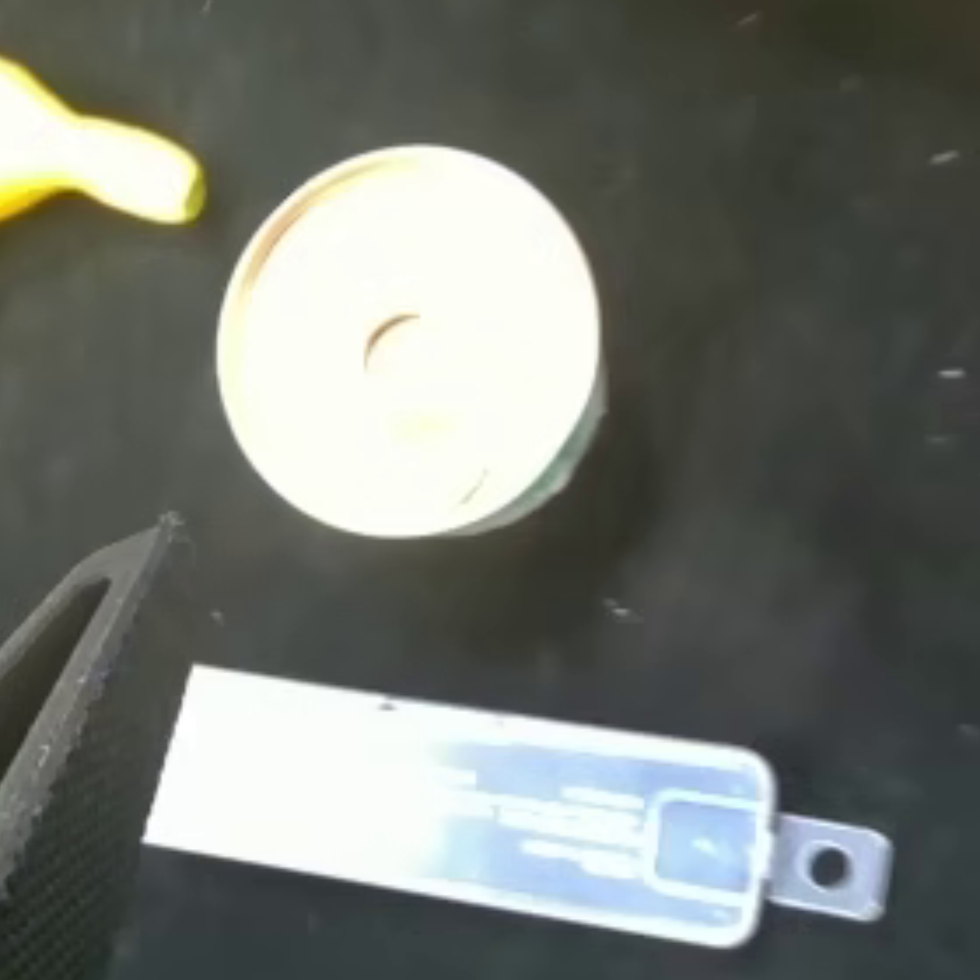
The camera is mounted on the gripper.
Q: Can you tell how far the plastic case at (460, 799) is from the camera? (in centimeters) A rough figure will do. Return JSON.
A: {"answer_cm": 21}
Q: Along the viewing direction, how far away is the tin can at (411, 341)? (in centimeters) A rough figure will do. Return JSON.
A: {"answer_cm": 19}
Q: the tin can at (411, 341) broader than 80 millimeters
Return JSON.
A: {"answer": false}
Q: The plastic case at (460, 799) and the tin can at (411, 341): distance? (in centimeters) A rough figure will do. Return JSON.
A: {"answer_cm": 8}
